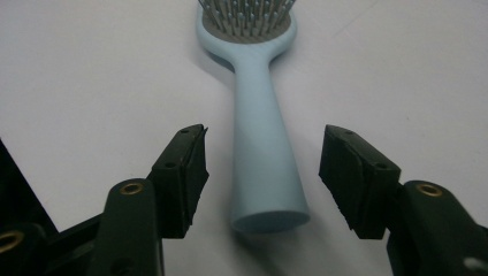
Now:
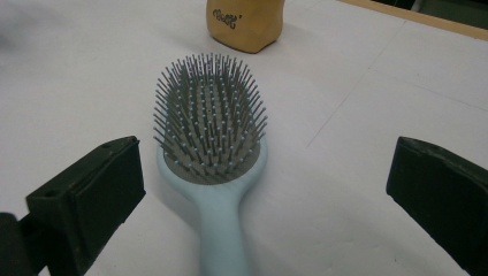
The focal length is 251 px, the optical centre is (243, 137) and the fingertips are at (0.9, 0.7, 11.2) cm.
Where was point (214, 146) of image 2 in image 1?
[250, 14]
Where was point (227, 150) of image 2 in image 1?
[261, 17]
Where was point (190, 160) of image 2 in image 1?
[227, 24]
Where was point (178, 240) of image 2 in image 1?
[214, 93]
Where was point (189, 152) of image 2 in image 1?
[226, 17]
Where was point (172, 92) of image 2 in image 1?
out of view
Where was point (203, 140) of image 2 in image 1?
[237, 6]
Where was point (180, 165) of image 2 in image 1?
[217, 27]
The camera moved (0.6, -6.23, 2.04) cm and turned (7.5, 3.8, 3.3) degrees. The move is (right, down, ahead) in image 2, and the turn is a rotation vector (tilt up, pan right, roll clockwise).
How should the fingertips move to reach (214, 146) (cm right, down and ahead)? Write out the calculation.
In image 1: (250, 14)
Lens distortion: small
Corrected for the turn = (250, 14) rotated by (-7.5, -3.8, -3.3) degrees = (228, 53)
Disparity in y = 53 - 146 = -93 px
Pixels from centre = 53 - 137 = -84 px
Depth = (focal length * move down - pixels from centre * move ahead) / disparity = (251 * (-6.23) - (-84) * 2.04) / (-93) = (-1563.73 - (-171.36)) / (-93) = -1392.37 / (-93) = 15.0 cm
Right of the camera = (x - centre x) * depth / focal length = (214 - 243) * 15.0 / 251 = -1.7 cm
Down from the camera = (y - centre y) * depth / focal length = (146 - 137) * 15.0 / 251 = 0.5 cm
Offset = (right, down, depth) - fingertips = (-1.7, 0.5, 15.0) - (0.9, 0.7, 11.2) = (-2.6, -0.2, 3.8) cm
Between the fingers? no
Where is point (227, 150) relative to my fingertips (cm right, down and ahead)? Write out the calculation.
In image 1: (261, 17)
Lens distortion: small
Corrected for the turn = (261, 17) rotated by (-7.5, -3.8, -3.3) degrees = (238, 55)
Disparity in y = 55 - 150 = -95 px
Pixels from centre = 55 - 137 = -82 px
Depth = (focal length * move down - pixels from centre * move ahead) / disparity = (251 * (-6.23) - (-82) * 2.04) / (-95) = (-1563.73 - (-167.28)) / (-95) = -1396.45 / (-95) = 14.7 cm
Right of the camera = (x - centre x) * depth / focal length = (227 - 243) * 14.7 / 251 = -0.9 cm
Down from the camera = (y - centre y) * depth / focal length = (150 - 137) * 14.7 / 251 = 0.8 cm
Offset = (right, down, depth) - fingertips = (-0.9, 0.8, 14.7) - (0.9, 0.7, 11.2) = (-1.8, 0.1, 3.5) cm
Between the fingers? no
